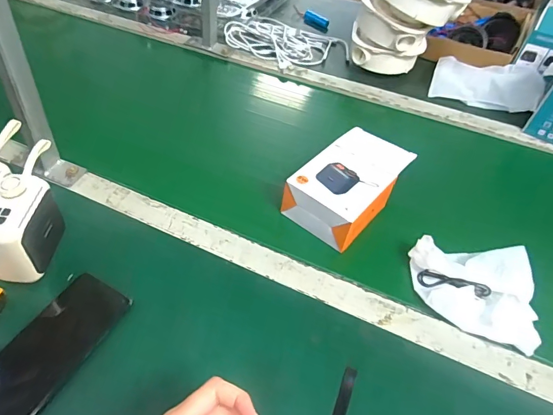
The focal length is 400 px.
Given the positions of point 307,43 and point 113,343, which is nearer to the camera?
point 113,343

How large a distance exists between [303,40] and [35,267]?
71.2 centimetres

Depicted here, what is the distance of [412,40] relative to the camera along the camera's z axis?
72.6 cm

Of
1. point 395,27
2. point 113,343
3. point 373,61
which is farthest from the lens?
point 373,61

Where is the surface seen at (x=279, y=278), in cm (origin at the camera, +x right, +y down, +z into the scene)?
(0.2, 8.2, 47.3)

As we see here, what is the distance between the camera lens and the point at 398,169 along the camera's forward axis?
53.5 centimetres

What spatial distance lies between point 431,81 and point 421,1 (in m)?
0.160

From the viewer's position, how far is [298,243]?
1049mm

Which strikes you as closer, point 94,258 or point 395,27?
point 94,258

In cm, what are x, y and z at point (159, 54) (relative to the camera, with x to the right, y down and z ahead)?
(-31.8, -41.3, 103.7)

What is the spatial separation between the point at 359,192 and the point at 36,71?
1.026 meters

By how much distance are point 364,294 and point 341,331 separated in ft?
0.184

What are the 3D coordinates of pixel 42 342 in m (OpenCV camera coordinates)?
(-0.279, 0.161, 0.460)

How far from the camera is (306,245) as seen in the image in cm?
105.8

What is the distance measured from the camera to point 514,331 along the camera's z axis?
17.95 inches

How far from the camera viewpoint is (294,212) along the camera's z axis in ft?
1.729

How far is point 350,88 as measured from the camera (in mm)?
776

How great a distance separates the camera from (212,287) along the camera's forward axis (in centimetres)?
45.7

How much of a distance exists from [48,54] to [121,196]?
31.31 inches

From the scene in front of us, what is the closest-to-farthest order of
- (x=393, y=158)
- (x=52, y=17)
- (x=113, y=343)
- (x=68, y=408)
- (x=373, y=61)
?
1. (x=68, y=408)
2. (x=113, y=343)
3. (x=393, y=158)
4. (x=373, y=61)
5. (x=52, y=17)

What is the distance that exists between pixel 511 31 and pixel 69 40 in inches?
43.00

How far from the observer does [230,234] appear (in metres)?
0.506

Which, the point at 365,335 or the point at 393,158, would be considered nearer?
the point at 365,335
